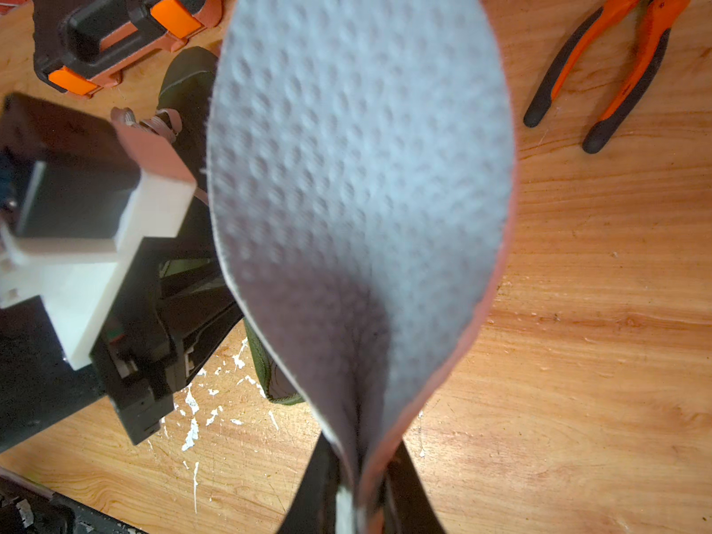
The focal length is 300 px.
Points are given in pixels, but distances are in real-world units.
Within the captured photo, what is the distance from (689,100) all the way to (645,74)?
0.114 ft

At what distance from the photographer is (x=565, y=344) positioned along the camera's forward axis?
21.9cm

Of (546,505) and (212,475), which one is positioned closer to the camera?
(546,505)

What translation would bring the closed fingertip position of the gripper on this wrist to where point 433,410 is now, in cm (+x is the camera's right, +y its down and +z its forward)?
(6.3, 6.3, 15.5)

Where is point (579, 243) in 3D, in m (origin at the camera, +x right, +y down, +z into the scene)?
(0.166, -0.017, 0.219)

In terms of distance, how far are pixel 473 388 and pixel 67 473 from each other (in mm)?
544

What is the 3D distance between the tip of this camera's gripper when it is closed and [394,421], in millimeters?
28

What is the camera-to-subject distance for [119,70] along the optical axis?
388 mm

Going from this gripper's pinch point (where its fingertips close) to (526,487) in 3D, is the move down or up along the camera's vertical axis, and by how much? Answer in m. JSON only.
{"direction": "down", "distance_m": 0.104}

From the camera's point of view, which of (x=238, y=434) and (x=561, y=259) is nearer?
(x=561, y=259)

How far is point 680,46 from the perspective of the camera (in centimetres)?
20.1

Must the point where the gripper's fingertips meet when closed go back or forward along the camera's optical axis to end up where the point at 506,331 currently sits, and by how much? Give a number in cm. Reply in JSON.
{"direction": "forward", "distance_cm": 13.8}

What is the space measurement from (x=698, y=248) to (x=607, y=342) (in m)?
0.080

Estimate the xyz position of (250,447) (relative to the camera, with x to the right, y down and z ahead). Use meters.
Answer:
(-0.109, 0.173, 0.314)

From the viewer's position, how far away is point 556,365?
0.725ft

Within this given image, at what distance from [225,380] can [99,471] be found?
23.8 cm

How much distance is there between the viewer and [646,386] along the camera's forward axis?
0.662ft

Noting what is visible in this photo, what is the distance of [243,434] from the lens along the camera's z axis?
317mm

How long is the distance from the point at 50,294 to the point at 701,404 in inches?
13.81

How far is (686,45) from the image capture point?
20.0 cm

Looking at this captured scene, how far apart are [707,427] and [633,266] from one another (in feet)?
0.336

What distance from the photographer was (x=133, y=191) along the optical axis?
0.094 meters

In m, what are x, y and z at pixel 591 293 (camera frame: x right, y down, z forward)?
(0.171, 0.017, 0.215)

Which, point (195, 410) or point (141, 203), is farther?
point (195, 410)

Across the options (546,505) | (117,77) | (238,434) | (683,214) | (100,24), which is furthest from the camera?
(117,77)

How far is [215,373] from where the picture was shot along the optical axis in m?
0.334

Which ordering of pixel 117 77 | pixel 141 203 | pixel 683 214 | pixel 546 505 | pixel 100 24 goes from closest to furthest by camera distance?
pixel 141 203 → pixel 683 214 → pixel 546 505 → pixel 100 24 → pixel 117 77
